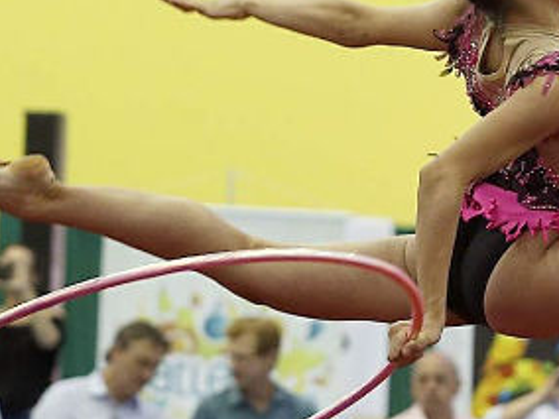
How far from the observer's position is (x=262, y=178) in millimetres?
25226

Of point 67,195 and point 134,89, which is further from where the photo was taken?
point 134,89

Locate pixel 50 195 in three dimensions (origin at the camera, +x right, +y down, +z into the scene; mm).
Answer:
(-448, -27, 8551)

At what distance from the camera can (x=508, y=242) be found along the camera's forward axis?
845 cm

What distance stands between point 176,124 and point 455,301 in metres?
16.6

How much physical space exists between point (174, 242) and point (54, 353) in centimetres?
1022

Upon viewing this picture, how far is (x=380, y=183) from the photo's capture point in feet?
84.0

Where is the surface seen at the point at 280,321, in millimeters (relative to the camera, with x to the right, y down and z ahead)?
(4, 456, 17770)

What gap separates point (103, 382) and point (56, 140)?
2883 mm

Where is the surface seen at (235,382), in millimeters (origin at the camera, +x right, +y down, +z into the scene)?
(-176, 687, 17336)

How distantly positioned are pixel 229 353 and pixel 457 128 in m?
9.40

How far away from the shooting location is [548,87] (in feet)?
26.3

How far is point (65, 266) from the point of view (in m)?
19.2

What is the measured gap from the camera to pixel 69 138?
25031mm

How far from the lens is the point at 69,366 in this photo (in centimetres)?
2026

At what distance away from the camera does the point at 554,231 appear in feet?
27.5

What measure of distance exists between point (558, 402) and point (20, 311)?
9.46m

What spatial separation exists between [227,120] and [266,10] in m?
15.9

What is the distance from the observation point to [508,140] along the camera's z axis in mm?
7962
